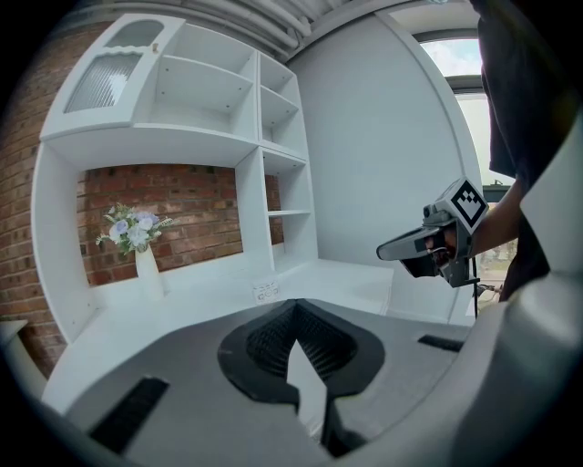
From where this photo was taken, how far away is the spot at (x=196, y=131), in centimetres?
approx. 29.6 centimetres

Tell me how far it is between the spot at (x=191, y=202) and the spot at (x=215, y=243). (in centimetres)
approx. 22.3 centimetres

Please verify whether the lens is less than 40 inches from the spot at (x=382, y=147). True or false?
true

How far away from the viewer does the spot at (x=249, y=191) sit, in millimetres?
approx. 537 millimetres

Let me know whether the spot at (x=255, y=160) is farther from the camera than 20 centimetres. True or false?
true

